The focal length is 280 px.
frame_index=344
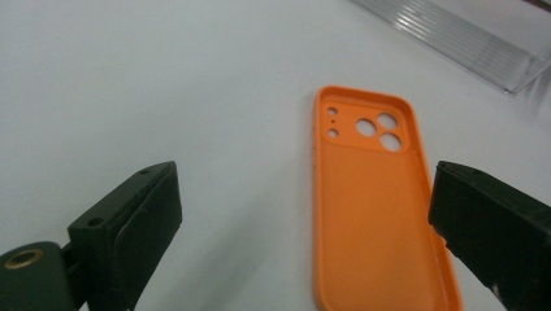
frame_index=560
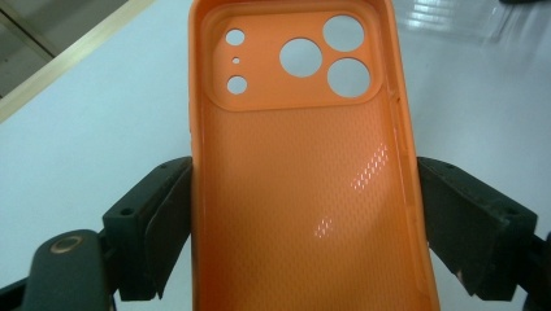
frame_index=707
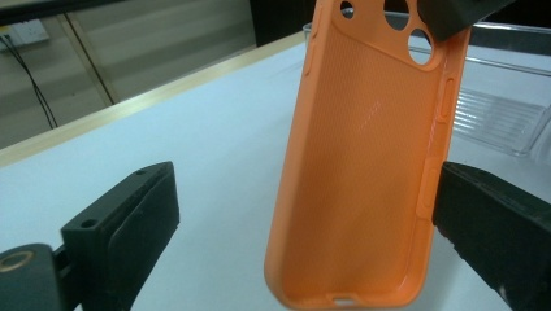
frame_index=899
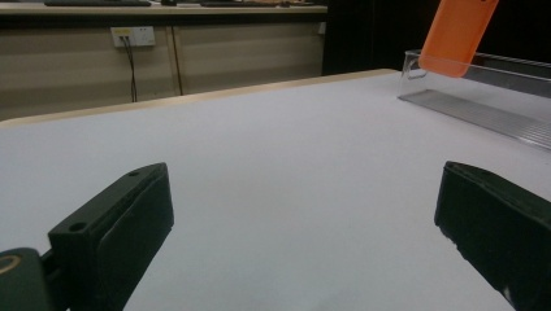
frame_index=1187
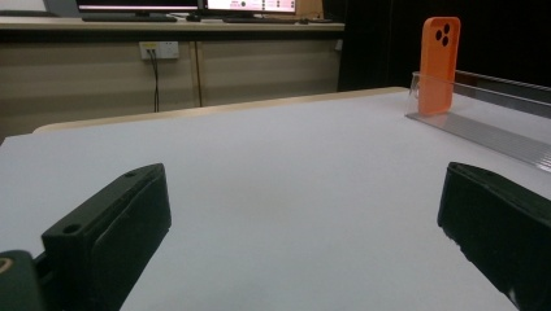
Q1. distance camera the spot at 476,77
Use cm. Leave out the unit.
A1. 44.4

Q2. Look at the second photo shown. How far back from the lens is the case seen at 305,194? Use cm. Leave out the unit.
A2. 9.1

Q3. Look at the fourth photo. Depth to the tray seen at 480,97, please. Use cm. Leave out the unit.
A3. 36.9

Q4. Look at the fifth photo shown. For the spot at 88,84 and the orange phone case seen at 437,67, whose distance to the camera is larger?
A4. spot at 88,84

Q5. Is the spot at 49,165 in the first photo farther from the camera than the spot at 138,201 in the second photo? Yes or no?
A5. Yes

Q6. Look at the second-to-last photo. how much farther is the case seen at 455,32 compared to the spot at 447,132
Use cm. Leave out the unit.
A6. 5.9

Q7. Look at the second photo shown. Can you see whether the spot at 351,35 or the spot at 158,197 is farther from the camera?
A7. spot at 351,35

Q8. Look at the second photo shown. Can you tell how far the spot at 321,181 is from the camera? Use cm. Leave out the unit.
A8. 9.2

